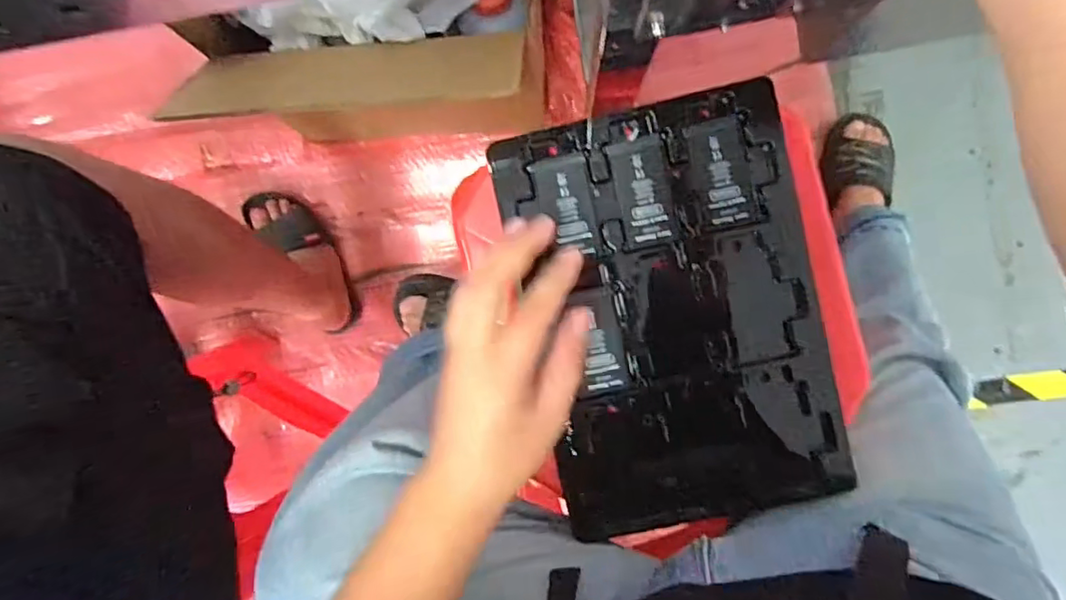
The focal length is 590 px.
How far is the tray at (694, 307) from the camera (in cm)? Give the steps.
Edges: (639, 108), (732, 517)
Actual span ≈ 33.4 cm
Apparent span = √((732 - 639)² + (517 - 108)²) = 419 px
Depth = focal length × actual span / apparent span = 590 × 33.4 / 419 = 47.0 cm
